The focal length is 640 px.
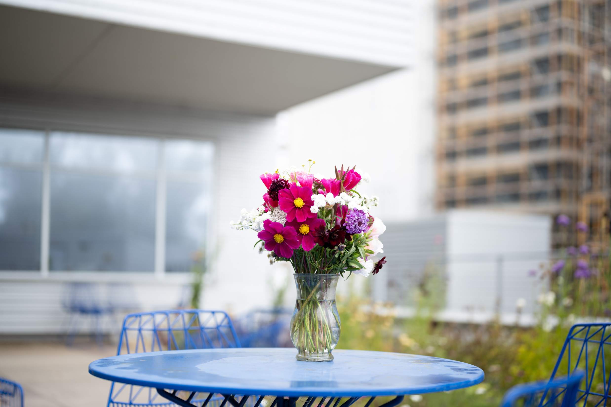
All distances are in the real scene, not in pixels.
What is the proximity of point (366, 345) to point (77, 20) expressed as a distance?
3562mm

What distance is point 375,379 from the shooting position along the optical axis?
5.64 feet

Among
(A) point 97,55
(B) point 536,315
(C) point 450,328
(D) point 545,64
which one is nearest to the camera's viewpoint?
(B) point 536,315

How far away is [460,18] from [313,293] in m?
41.4

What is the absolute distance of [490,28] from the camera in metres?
38.7

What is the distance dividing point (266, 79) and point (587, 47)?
30976 mm

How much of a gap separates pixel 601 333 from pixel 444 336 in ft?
7.57

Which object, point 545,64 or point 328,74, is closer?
point 328,74

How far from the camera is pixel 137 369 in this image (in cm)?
182

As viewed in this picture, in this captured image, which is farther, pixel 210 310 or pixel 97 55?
pixel 97 55

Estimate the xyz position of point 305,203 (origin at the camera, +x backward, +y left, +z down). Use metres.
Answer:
(-1.95, 0.00, 0.00)

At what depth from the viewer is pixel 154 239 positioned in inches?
314

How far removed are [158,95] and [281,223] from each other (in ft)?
19.8

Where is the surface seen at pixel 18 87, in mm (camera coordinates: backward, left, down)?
(-7234, 3267, -1317)

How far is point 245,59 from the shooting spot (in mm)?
6109

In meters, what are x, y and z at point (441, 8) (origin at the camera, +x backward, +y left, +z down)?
(-41.34, -8.84, -12.70)

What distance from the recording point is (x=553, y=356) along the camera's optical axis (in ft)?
14.5

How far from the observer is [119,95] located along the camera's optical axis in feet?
25.0

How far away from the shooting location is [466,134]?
38.8 m

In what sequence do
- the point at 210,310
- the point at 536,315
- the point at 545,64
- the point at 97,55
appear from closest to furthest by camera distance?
the point at 210,310
the point at 536,315
the point at 97,55
the point at 545,64

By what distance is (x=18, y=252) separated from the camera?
24.1 feet

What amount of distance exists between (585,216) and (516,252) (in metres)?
19.0

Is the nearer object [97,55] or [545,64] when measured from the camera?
[97,55]
